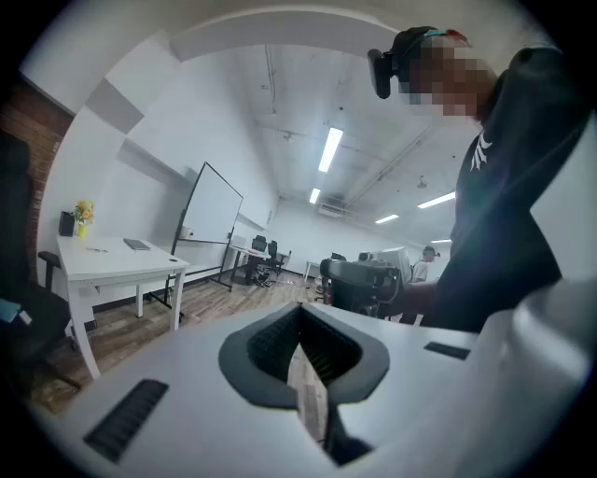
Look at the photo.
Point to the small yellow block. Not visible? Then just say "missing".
missing
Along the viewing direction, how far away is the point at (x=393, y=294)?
Roughly 0.17 m.
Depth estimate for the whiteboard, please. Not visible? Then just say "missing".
Roughly 1.25 m.
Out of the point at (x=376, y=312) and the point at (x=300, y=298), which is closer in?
The point at (x=376, y=312).
